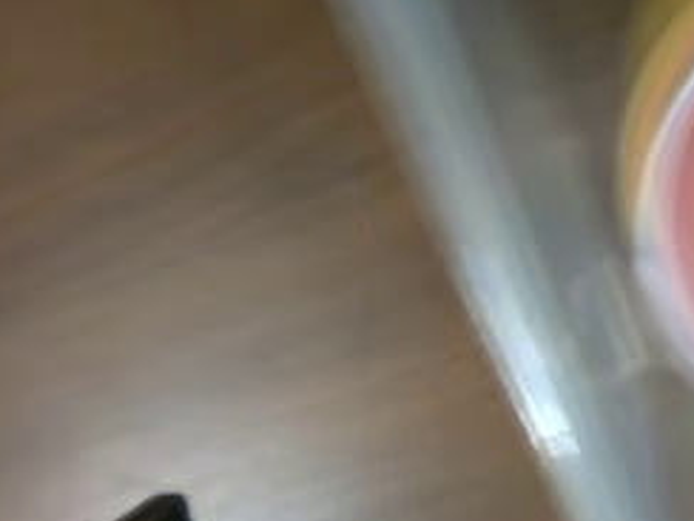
(1) Using depth, how far is point column 538, row 209 from point column 106, row 451?
Solution: 15.4 centimetres
(2) camera to point column 351, row 476 distance pls
Solution: 29.3 centimetres
(3) Tell me if point column 473, row 348 is nearer to the camera than 10 centimetres. Answer yes or no.
Solution: no
(4) From where this photo was taken, how far away is point column 462, row 200?
Solution: 24.3 centimetres
(5) What distance is point column 106, row 451 from the camera at?
Solution: 30.3 centimetres
(6) the camera and point column 652, row 337 less than 60 centimetres apart? Answer yes or no.
Solution: yes
